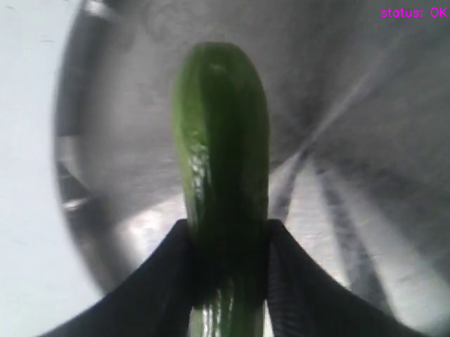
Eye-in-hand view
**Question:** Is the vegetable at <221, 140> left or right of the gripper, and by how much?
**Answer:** left by 0.1 inches

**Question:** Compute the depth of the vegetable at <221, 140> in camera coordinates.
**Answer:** 3.7 inches

